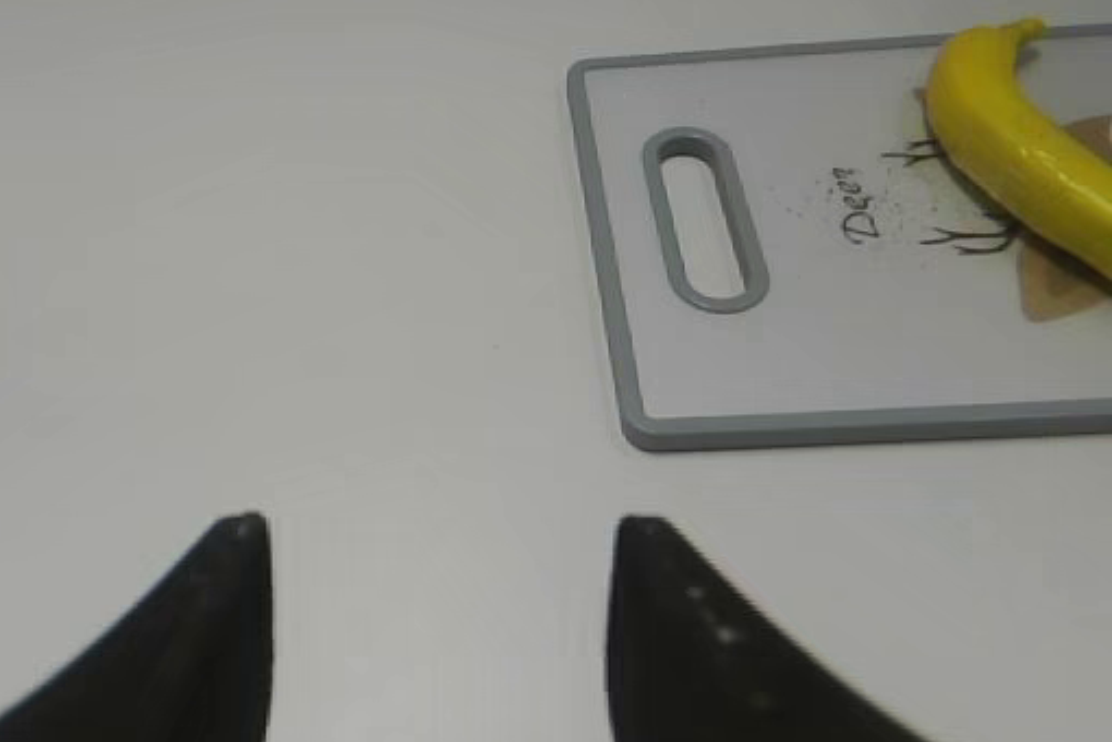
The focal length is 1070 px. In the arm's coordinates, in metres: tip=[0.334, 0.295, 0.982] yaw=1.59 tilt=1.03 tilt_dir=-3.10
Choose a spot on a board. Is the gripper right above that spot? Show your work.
Board: pixel (807, 310)
Where the gripper would land: below the image
Gap right in the image ≈ 0.142 m
Gap up in the image ≈ 0.214 m
Image right, in the arm's axes = (cos(yaw), sin(yaw)) = (cos(1.59), sin(1.59)) = (-0.019, 1.000)
Image up, in the arm's axes = (-sin(yaw), cos(yaw)) = (-1.000, -0.019)
Move = gap right × image right + gap up × image up = 0.142 × (-0.019, 1.000) + 0.214 × (-1.000, -0.019) = (-0.217, 0.138) m
Goal = tip + move = (0.334, 0.295) + (-0.217, 0.138) = (0.117, 0.433) m
Length of the move = √((-0.217)² + 0.138²) = 0.257 m
Lined up (within 0.02 m)? 0.257 ≥ 0.02, so no
